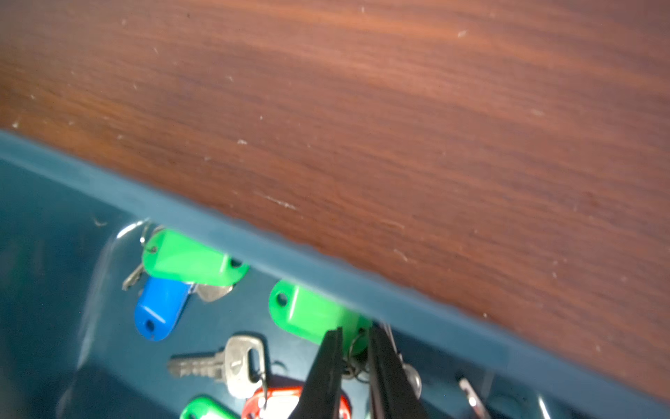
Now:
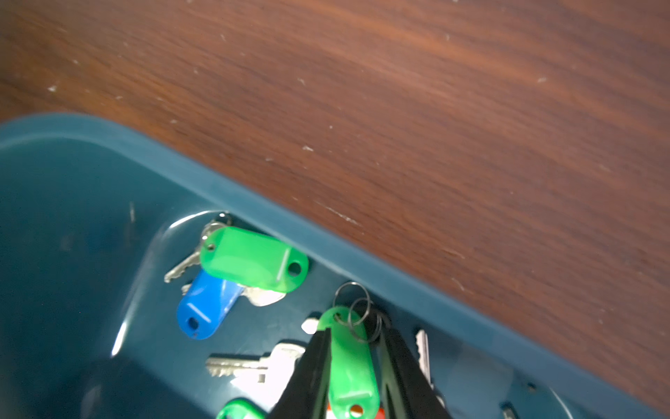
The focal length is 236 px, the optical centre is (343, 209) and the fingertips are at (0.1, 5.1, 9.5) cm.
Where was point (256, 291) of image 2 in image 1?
[204, 287]
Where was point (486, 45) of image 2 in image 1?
[402, 9]
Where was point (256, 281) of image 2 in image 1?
[199, 277]
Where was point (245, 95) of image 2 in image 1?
[181, 101]
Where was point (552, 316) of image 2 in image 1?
[502, 275]
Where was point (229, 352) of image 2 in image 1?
[187, 351]
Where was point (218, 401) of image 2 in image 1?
[181, 400]
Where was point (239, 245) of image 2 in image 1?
[180, 245]
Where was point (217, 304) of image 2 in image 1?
[170, 304]
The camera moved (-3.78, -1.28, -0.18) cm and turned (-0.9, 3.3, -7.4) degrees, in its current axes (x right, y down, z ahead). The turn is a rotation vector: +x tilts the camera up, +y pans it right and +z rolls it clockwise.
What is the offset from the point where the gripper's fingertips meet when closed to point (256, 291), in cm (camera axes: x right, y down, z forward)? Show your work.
In image 1: (204, 287)
Lens distortion: small
Without the rotation = (204, 287) rotated by (0.9, -3.3, 7.4) degrees = (177, 266)
Disparity in x = 177 − 256 = -79 px
Pixels from centre = 177 − 343 = -166 px
Depth = (focal length × move right − pixels from centre × move ahead) / disparity = (236 × (-3.78) − (-166) × (-0.18)) / (-79) = (-892.08 − 29.88) / (-79) = -921.96 / (-79) = 11.7 cm
Right of the camera ≈ -4.3 cm
Down from the camera ≈ 3.8 cm
Offset = (right, down, depth) − fingertips = (-4.3, 3.8, 11.7) − (0.1, 5.1, 9.5) = (-4.4, -1.3, 2.2) cm
Between the fingers? no
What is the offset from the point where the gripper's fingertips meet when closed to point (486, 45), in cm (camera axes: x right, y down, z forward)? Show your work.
In image 1: (402, 9)
Lens distortion: small
Without the rotation = (402, 9) rotated by (0.9, -3.3, 7.4) degrees = (414, 14)
Disparity in x = 414 − 486 = -72 px
Pixels from centre = 414 − 343 = 71 px
Depth = (focal length × move right − pixels from centre × move ahead) / disparity = (236 × (-3.78) − 71 × (-0.18)) / (-72) = (-892.08 − (-12.78)) / (-72) = -879.3 / (-72) = 12.2 cm
Right of the camera ≈ 7.4 cm
Down from the camera ≈ -8.0 cm
Offset = (right, down, depth) − fingertips = (7.4, -8.0, 12.2) − (0.1, 5.1, 9.5) = (7.3, -13.1, 2.7) cm
Between the fingers? no
